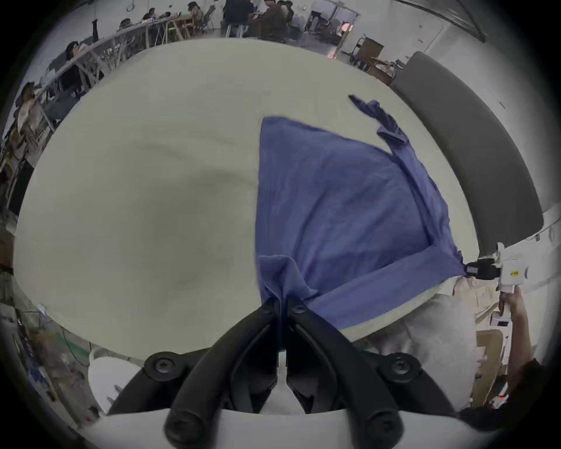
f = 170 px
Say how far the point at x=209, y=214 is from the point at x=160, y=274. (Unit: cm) 9.9cm.
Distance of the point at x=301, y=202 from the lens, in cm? 24.0cm.
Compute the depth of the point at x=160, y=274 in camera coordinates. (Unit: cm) 16.1cm.
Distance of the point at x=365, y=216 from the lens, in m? 0.262m.
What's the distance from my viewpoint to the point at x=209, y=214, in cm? 20.1cm.
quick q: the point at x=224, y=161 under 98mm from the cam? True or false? False.
